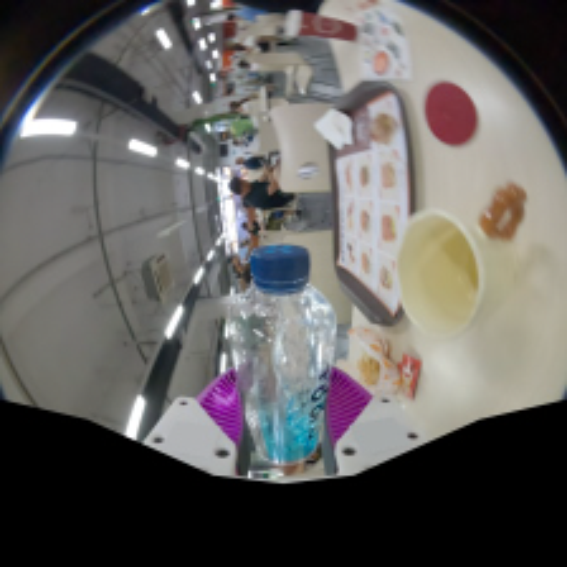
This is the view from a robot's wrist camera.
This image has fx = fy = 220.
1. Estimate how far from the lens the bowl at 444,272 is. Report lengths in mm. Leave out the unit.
165
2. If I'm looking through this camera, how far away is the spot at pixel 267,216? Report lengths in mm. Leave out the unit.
3958
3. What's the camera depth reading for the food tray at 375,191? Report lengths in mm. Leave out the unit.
329
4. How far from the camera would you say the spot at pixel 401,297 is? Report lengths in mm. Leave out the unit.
167
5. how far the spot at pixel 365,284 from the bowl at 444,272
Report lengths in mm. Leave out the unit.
272
